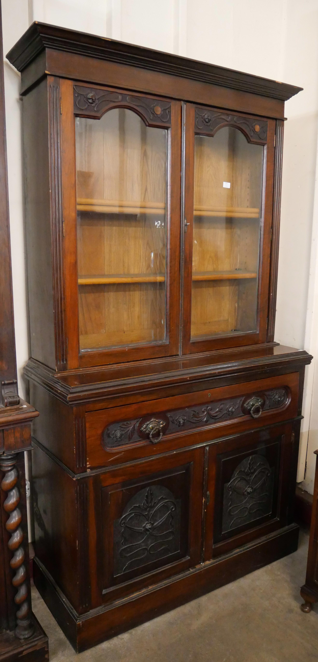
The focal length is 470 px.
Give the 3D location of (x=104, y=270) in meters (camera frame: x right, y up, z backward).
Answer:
(-0.19, 0.21, -1.62)

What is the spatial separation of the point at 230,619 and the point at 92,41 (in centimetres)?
194

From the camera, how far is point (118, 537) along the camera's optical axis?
1543 mm

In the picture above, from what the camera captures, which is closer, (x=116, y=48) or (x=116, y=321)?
(x=116, y=48)

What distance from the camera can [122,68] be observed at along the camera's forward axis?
4.70ft

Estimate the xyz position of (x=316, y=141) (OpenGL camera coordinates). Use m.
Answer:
(0.69, 0.83, -2.07)

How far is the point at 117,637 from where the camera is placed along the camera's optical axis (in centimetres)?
158

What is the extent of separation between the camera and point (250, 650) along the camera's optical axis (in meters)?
1.57

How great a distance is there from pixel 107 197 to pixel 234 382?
2.59 feet

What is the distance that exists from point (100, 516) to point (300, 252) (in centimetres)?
146

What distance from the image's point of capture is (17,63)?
1.52m

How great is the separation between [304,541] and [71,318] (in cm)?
152

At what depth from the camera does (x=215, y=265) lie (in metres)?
1.87

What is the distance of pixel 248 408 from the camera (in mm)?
1787

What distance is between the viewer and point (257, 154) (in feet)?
6.01

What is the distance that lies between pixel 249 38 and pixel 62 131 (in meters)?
1.29

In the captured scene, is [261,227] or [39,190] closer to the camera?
[39,190]

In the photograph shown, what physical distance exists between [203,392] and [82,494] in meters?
0.52

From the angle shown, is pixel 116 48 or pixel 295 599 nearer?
pixel 116 48

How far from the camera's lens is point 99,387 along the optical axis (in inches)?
54.3

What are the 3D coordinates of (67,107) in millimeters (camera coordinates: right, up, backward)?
(-266, 651, -1368)
